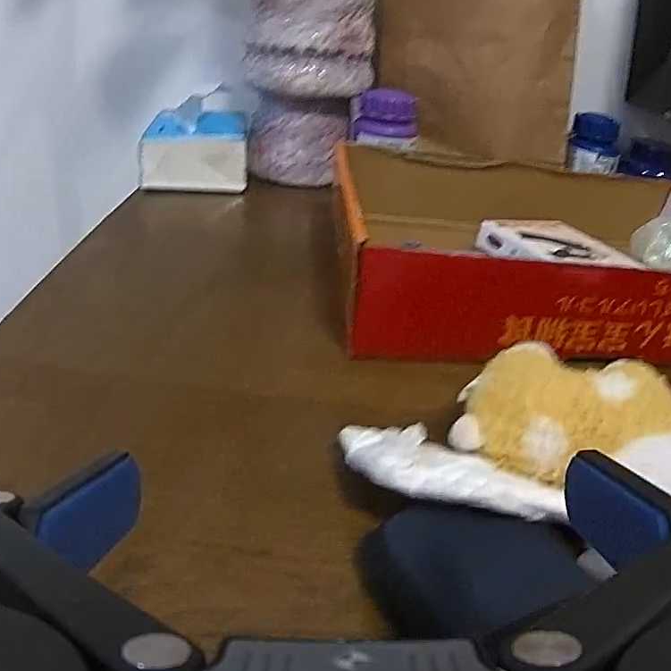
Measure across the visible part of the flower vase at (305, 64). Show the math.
Actual size ≈ 12.6 cm
Edges: (244, 61), (373, 68)
Size in the image = √((373 - 244)² + (68 - 61)²) = 129 px
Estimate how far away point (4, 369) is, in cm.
33.5
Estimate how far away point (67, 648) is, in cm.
5.6
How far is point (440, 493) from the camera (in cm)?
24.6
